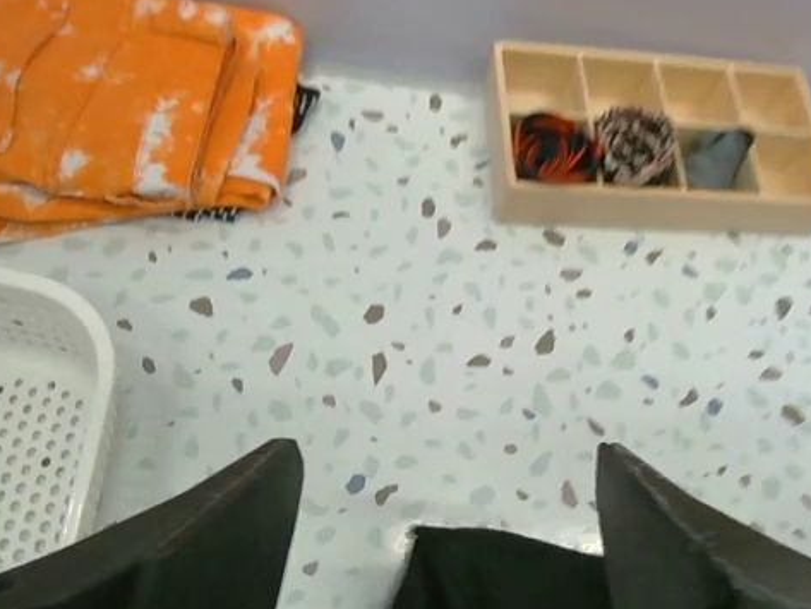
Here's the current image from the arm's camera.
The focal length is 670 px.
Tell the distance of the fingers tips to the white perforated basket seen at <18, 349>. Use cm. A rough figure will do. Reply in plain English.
About 44 cm from the white perforated basket seen at <18, 349>.
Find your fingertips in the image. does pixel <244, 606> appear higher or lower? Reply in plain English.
In the image, pixel <244, 606> appears lower than the fingertips.
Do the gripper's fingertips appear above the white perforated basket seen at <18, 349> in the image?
No.
